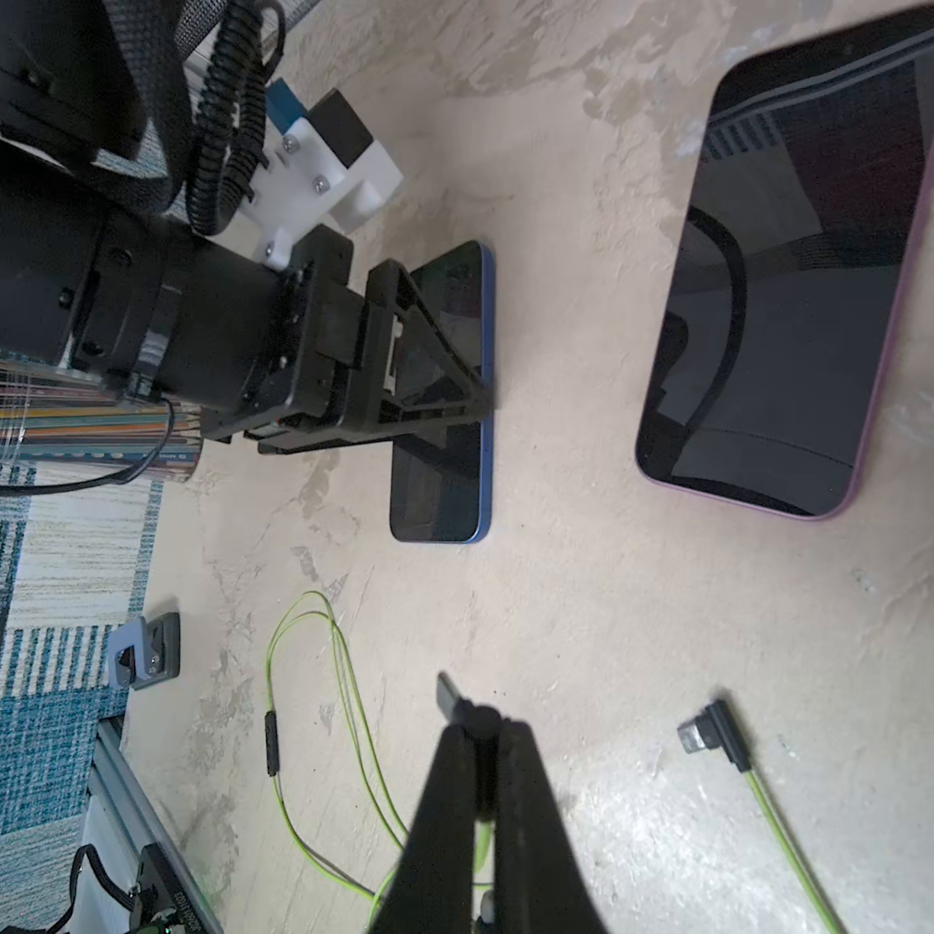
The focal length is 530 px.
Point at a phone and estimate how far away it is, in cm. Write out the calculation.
Location: (822, 128)
Endpoints: (686, 220), (905, 269)
Size in the image = √((905 − 686)² + (269 − 220)²) = 224 px
Physical size ≈ 7.6 cm
Distance = focal length × physical size / size in the image = 530 × 7.6 / 224 = 18.0 cm
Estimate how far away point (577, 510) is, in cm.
22.7
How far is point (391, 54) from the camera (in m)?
0.380
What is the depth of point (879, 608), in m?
0.155
